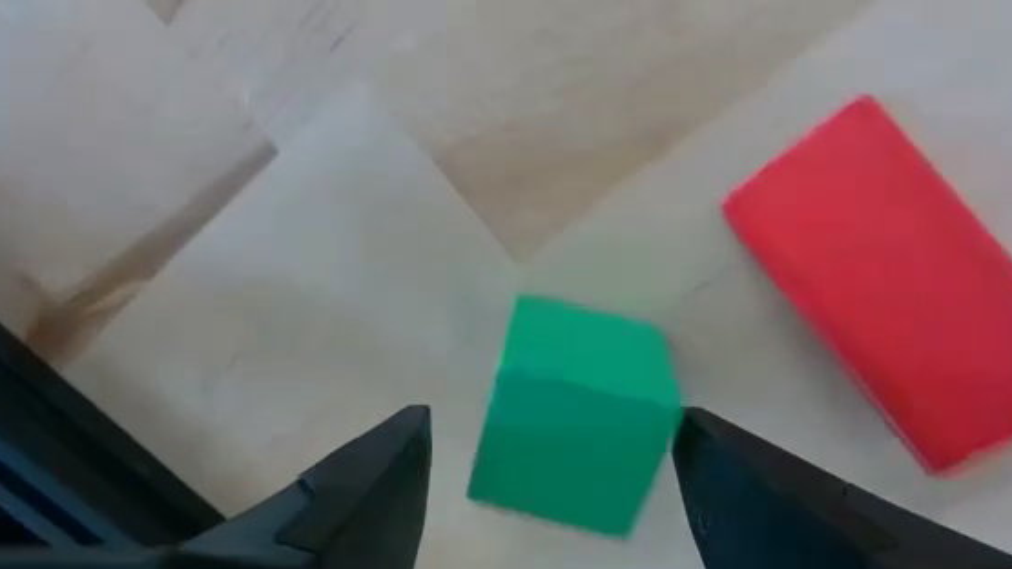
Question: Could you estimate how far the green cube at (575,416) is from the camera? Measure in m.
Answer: Around 0.097m.

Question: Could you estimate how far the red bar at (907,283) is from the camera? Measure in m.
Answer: Around 0.097m.

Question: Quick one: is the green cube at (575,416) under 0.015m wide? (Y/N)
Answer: N.

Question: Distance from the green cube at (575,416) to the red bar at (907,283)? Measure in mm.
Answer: About 60mm apart.

